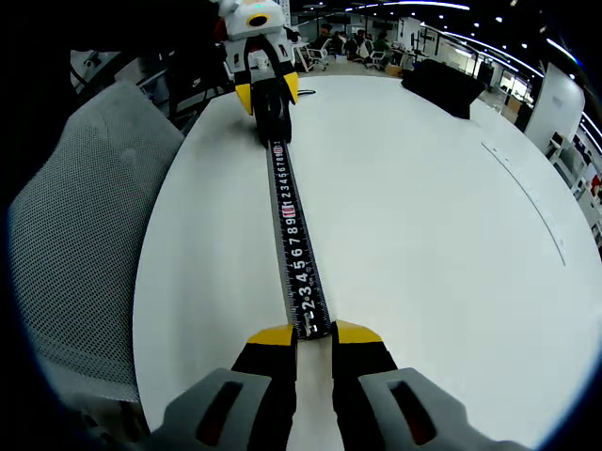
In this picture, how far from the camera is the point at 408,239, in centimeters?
16.1 centimeters.
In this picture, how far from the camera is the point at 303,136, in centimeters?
26.0 centimeters.
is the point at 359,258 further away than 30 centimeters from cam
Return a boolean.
False
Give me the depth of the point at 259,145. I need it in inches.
10.1 inches.
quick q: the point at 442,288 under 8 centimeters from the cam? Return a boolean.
False
